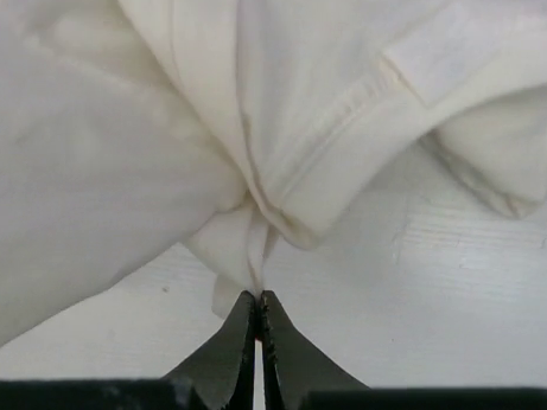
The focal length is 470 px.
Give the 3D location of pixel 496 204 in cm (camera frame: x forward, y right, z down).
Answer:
(23.9, 11.3, 0.0)

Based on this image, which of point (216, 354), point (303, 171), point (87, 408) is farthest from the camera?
point (303, 171)

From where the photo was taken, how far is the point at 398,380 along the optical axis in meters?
0.264

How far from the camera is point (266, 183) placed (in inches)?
6.41

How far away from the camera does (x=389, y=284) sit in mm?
255

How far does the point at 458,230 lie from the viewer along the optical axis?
0.245 metres

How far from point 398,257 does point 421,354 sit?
5.9 centimetres

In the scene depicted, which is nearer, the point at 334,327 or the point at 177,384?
the point at 177,384

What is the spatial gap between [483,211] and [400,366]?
98 mm

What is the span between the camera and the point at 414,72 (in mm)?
168

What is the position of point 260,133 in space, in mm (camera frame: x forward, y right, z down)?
(163, -5, -24)

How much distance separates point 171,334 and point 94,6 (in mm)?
182

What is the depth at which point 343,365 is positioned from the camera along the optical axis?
0.877 ft

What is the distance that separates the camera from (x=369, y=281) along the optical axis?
0.256m

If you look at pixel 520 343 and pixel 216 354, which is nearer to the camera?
pixel 216 354

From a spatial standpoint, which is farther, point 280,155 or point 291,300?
point 291,300

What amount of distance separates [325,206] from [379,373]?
0.478 ft

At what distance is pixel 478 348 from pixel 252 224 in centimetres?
16.7

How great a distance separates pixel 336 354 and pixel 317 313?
2.8 cm

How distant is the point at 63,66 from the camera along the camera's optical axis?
0.664ft

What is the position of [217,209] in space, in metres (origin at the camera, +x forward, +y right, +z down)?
(0.170, -0.020, 0.002)

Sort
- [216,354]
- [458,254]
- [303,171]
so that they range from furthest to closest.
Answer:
[458,254] > [303,171] > [216,354]

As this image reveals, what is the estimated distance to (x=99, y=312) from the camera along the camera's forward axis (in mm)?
285
